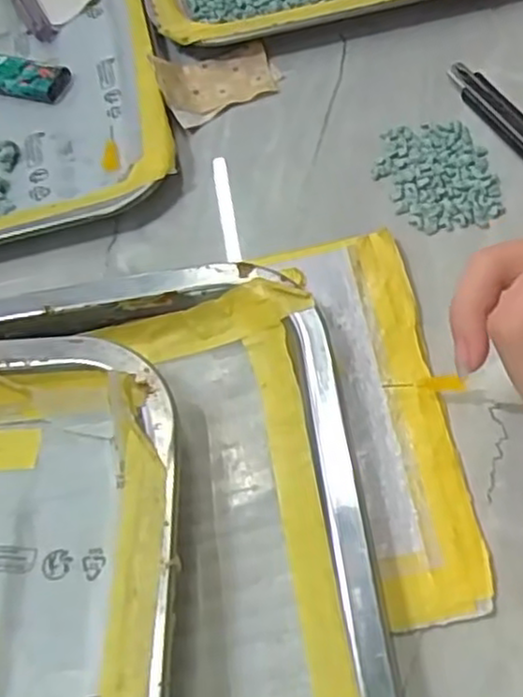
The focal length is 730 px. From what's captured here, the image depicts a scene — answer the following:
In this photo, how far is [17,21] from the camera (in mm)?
427

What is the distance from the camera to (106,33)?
0.412 meters

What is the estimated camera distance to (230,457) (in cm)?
28.0

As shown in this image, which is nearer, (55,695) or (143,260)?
(55,695)

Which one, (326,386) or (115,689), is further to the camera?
(326,386)

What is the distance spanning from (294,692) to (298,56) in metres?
0.305

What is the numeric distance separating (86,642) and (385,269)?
0.574 feet

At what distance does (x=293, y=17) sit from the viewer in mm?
374

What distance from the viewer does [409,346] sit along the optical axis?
0.956 ft

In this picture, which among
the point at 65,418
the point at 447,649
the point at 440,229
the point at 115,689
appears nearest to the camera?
the point at 115,689

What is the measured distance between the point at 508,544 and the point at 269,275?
13.3 centimetres

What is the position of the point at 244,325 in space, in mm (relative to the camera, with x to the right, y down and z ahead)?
(-7, -10, 298)

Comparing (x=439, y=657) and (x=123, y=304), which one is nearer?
(x=439, y=657)

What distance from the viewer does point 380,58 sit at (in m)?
0.379

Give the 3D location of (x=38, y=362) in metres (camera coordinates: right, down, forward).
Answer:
(-0.082, 0.004, 0.278)

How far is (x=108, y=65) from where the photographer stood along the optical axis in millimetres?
399

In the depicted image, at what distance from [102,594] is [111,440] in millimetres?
51

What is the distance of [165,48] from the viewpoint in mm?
393

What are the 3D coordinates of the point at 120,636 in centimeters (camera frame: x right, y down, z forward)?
(-4.1, 8.3, 22.9)

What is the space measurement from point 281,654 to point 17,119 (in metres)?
0.298

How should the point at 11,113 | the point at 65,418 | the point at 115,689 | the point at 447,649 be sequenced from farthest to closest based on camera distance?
the point at 11,113, the point at 65,418, the point at 447,649, the point at 115,689

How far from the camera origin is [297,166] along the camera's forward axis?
352 mm

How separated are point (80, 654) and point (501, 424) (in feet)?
0.537
